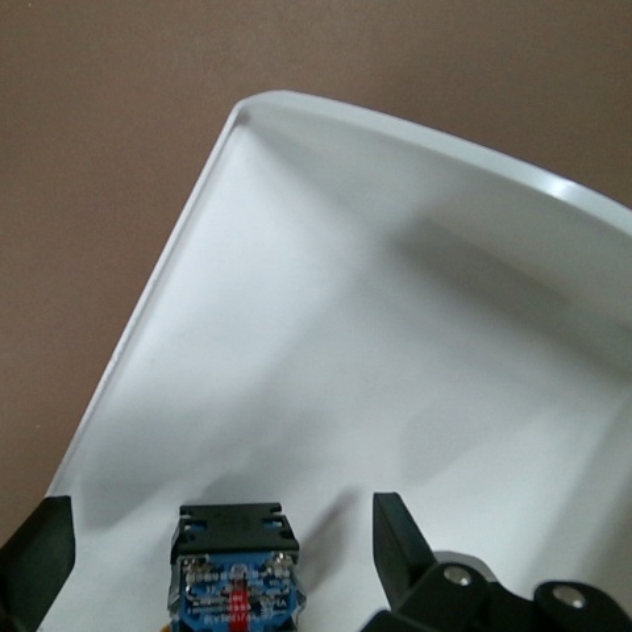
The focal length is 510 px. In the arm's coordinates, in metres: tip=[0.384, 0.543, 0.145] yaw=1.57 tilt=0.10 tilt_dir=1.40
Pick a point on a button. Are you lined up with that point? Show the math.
Button: at (236, 565)
Where the gripper would land: (223, 503)
Error right in the picture ≈ 0.002 m
Error up in the picture ≈ -0.002 m
Picture right, in the arm's axes = (cos(yaw), sin(yaw)) = (cos(1.57), sin(1.57)) = (0.001, 1.000)
Picture up, in the arm's axes = (-sin(yaw), cos(yaw)) = (-1.000, 0.001)
Move = error right × picture right + error up × picture up = 0.002 × (0.001, 1.000) + (-0.002) × (-1.000, 0.001) = (0.002, 0.002) m
Target = tip + move = (0.384, 0.543) + (0.002, 0.002) = (0.386, 0.545) m
Length of the move = √(0.002² + 0.002²) = 0.003 m
Lined up (within 0.02 m)? 0.003 < 0.02, so yes
